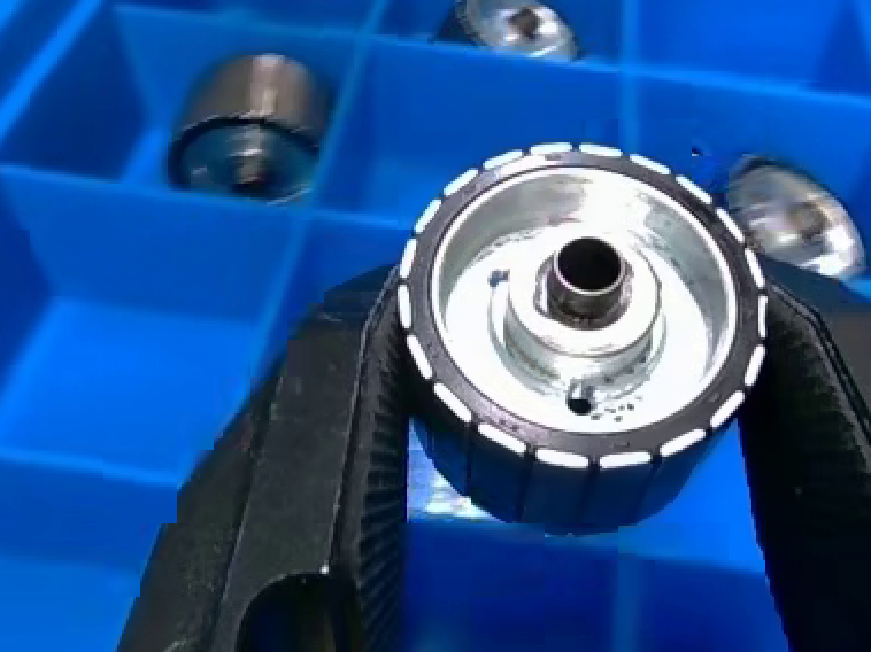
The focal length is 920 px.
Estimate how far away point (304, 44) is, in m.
0.177
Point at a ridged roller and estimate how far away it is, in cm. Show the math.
Pixel: (582, 334)
Edge pixels: (581, 148), (581, 531)
Apparent size = 531 - 148 = 383 px
Actual size ≈ 3.6 cm
Distance = focal length * actual size / apparent size = 920 * 3.6 / 383 = 8.6 cm
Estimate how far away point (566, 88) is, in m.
0.178
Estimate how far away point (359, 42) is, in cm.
17.6
